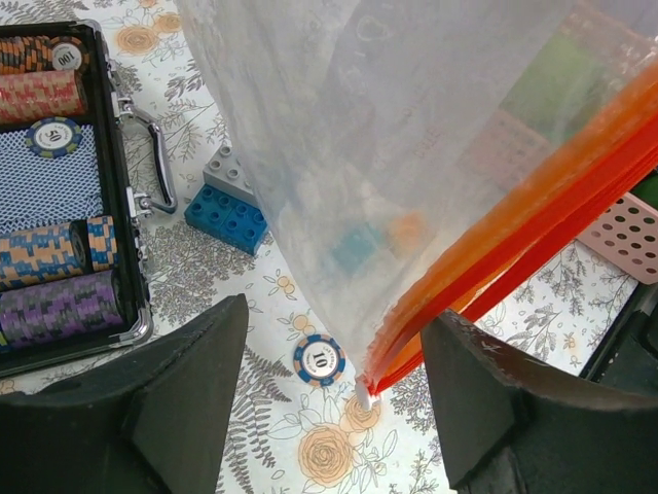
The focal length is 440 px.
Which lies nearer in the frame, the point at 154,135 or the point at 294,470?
the point at 294,470

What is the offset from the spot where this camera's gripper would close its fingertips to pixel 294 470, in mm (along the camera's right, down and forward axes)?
(-25, 137, 158)

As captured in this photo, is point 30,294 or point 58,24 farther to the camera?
point 58,24

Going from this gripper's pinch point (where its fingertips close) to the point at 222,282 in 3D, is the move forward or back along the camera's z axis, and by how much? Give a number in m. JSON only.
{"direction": "forward", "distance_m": 0.207}

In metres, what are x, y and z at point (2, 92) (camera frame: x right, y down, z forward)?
(-0.253, -0.120, 0.346)

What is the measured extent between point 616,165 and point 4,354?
340mm

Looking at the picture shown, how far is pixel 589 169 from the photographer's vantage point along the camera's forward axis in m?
0.10

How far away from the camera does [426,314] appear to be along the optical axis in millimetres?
136

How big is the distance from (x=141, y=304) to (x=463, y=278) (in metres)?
0.25

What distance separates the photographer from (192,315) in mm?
342

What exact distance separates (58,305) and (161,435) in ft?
0.82

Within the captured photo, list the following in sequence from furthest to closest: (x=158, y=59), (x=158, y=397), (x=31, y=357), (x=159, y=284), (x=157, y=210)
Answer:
(x=158, y=59) → (x=157, y=210) → (x=159, y=284) → (x=31, y=357) → (x=158, y=397)

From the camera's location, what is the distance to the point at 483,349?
9.9 centimetres

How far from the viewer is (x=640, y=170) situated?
9.7 centimetres

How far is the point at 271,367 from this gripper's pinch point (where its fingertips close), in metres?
0.20

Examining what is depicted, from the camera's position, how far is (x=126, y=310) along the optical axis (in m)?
0.30

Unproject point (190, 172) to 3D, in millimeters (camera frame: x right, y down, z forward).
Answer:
(-122, -66, 395)

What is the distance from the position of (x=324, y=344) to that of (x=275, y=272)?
7.2 centimetres

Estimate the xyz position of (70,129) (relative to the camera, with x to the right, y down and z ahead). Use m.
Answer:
(-0.209, -0.095, 0.360)

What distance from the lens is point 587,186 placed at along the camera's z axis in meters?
0.10

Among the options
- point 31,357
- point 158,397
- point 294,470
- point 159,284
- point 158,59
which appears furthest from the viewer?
point 158,59

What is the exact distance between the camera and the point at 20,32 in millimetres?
381

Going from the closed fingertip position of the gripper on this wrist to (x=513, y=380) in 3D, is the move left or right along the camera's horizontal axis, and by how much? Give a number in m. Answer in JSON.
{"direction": "right", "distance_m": 0.033}

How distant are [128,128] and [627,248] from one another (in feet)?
1.53

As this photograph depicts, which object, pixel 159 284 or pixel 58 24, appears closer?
pixel 159 284

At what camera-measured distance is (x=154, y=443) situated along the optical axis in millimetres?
77
